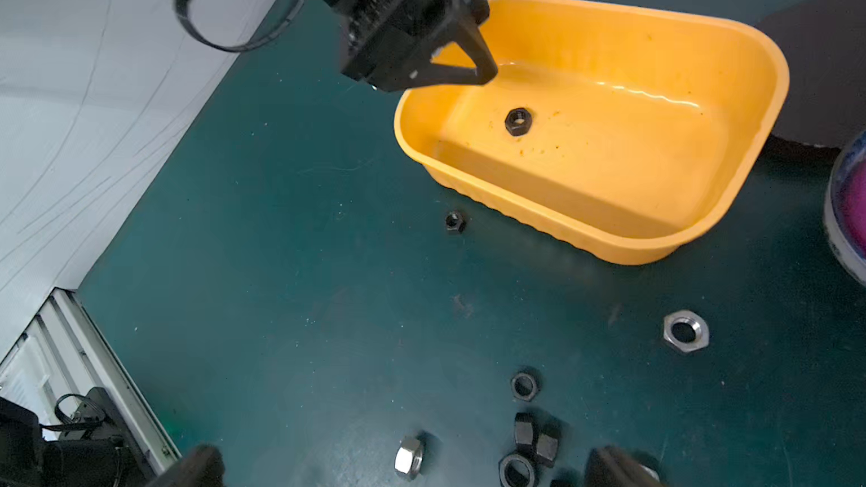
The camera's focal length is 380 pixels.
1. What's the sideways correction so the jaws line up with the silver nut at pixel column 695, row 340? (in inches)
7.6 to the right
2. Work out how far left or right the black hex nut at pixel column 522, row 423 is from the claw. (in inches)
3.4 to the right
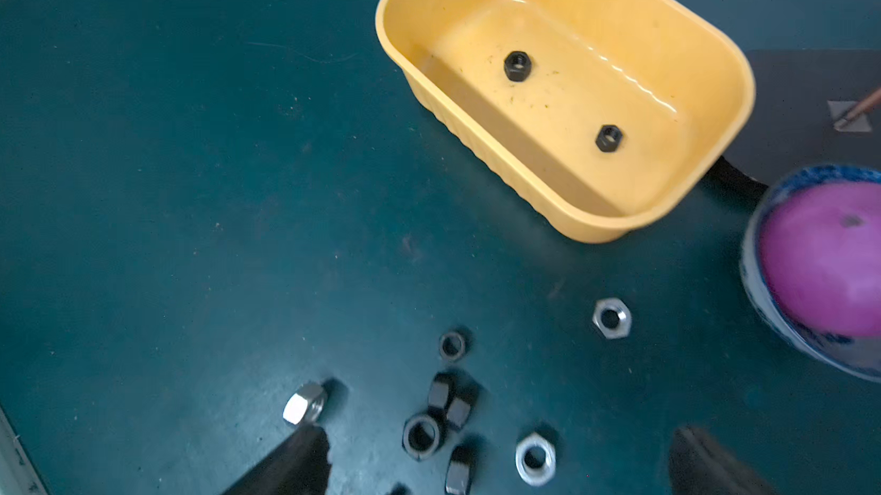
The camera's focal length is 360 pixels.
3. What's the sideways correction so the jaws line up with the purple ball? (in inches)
7.3 to the right
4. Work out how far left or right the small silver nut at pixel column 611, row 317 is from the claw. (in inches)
3.3 to the right
